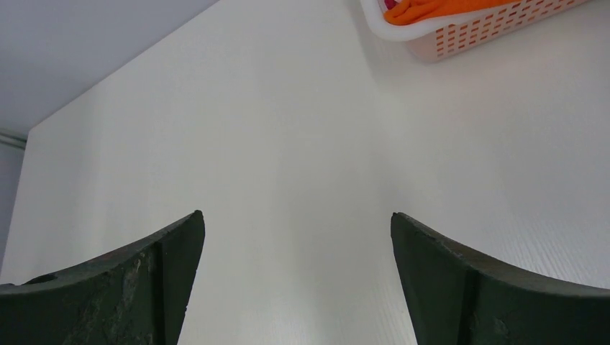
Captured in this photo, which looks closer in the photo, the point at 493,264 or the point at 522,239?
the point at 493,264

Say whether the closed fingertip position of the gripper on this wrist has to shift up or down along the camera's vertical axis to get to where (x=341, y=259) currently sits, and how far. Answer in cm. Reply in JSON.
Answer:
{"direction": "down", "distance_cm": 7.0}

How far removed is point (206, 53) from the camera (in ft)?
1.775

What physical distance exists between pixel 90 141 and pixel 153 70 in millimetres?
206

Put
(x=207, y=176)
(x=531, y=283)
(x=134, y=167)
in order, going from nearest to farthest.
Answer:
(x=531, y=283), (x=207, y=176), (x=134, y=167)

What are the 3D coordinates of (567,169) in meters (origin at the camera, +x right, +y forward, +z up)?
(0.225, 0.264, 0.004)

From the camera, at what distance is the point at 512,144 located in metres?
0.289

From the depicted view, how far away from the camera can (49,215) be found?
25.01 inches

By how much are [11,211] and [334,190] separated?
2.891ft

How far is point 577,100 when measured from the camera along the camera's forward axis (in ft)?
0.901

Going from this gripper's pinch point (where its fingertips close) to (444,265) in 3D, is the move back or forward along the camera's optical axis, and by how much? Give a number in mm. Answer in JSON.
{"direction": "back", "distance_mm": 55}

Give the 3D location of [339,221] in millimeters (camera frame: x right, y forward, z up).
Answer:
(38, 344, -52)

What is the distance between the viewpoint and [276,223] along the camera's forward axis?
38.1cm

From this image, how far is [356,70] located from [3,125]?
0.921 meters

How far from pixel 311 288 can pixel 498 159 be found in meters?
0.228

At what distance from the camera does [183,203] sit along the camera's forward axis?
18.24 inches

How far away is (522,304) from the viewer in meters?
0.061

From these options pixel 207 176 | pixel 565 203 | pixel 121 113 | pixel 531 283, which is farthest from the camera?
pixel 121 113

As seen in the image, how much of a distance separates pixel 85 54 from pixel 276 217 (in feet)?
1.898

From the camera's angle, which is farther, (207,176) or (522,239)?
(207,176)

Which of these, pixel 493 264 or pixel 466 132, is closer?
pixel 493 264

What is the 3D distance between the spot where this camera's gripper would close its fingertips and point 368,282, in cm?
19.8

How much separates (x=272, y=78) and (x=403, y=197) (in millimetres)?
258

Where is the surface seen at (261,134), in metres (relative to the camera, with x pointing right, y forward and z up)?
(-0.061, 0.432, 0.056)

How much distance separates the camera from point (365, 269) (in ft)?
1.042

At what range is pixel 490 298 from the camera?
0.232ft

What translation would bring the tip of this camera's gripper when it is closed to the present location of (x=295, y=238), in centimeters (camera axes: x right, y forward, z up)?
(-0.8, 21.5, -5.4)
